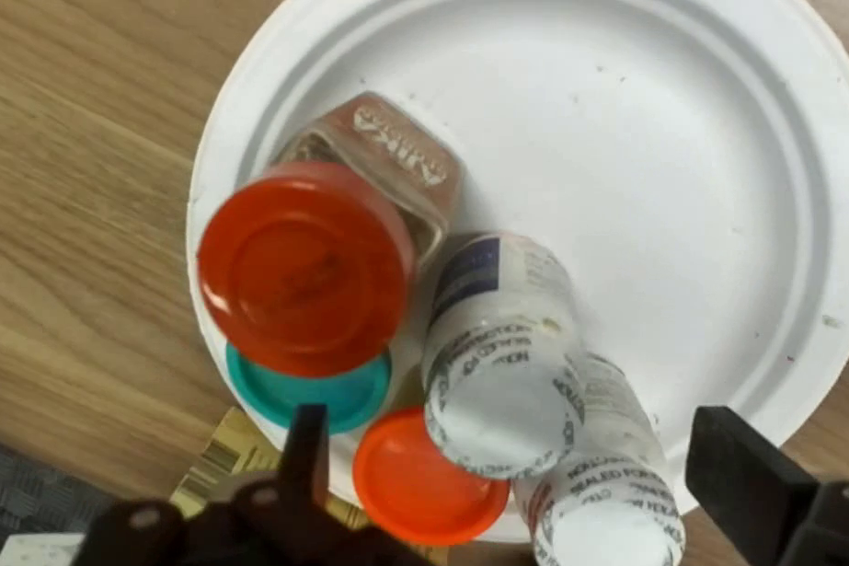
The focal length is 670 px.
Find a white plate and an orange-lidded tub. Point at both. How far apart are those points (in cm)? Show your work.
White plate: pixel (702, 184), depth ~ 21.4 cm
Orange-lidded tub: pixel (426, 489), depth ~ 21.8 cm
Gap in the image plane ~ 13.1 cm
Depth gap = 21.8 - 21.4 = 0.4 cm
Straight-line distance = sqrt(gap in the image plane**2 + depth gap**2) = sqrt(13.1**2 + 0.4**2) = 13.1 cm
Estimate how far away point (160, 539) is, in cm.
10.2
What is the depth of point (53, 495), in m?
0.504
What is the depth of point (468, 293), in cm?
19.1
